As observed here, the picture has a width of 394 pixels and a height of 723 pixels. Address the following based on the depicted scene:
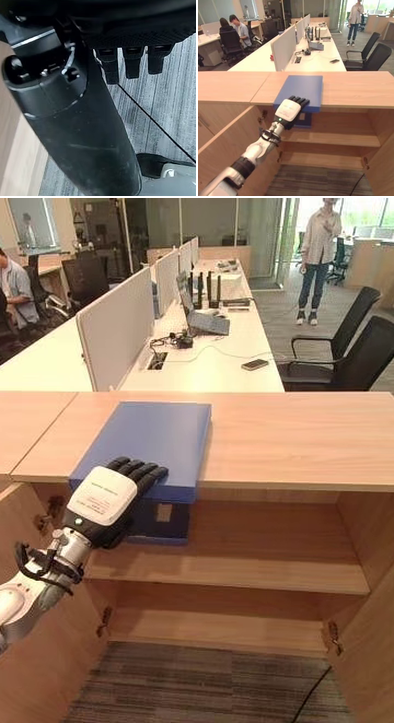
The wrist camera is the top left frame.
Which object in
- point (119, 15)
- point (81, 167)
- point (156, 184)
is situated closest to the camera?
point (119, 15)

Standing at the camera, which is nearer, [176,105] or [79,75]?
[79,75]

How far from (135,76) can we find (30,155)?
1.616ft

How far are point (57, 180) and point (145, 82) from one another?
1.346 ft

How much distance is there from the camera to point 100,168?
0.088 m

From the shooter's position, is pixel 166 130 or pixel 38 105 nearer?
pixel 38 105

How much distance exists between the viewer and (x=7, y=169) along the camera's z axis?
567 mm

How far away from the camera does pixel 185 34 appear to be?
0.203ft

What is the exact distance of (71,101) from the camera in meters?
0.066

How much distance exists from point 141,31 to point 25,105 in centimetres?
4.6

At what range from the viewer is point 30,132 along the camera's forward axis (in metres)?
0.564

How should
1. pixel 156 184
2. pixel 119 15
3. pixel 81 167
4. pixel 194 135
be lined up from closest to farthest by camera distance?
pixel 119 15 < pixel 81 167 < pixel 156 184 < pixel 194 135

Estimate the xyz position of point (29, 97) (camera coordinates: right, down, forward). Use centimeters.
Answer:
(-2.2, 0.0, 6.2)

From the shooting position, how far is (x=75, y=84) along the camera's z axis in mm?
64

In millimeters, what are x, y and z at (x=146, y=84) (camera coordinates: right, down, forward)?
(149, -41, 554)

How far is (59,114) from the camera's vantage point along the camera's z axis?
0.068 metres

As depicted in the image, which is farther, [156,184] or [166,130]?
[166,130]

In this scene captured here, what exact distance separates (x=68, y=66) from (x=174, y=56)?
1.800ft

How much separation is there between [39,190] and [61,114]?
0.626m

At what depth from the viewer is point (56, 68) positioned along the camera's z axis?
6.2cm

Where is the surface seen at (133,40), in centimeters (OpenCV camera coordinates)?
(1.3, -2.1, 6.7)

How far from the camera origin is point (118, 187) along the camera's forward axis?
100 mm

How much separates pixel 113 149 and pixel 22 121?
54.8 cm
